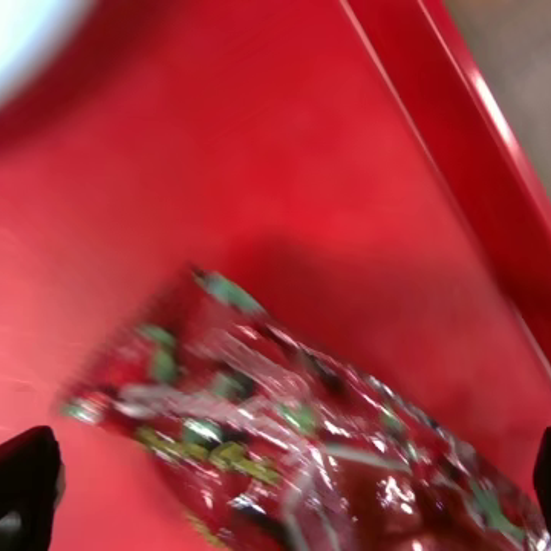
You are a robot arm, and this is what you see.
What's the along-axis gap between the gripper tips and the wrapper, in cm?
1.9

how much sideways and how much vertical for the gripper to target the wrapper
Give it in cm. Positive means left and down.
-0.2, 2.4

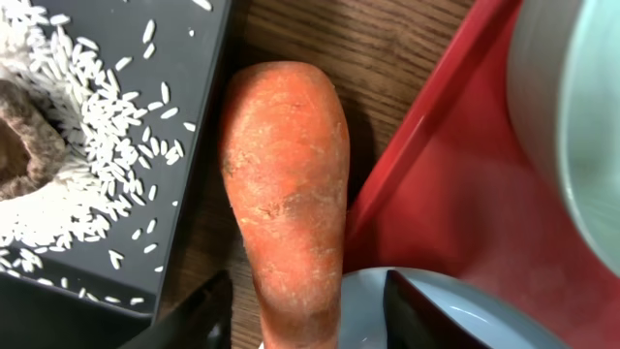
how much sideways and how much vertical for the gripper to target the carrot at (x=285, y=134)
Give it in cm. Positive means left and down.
0.5, -4.7

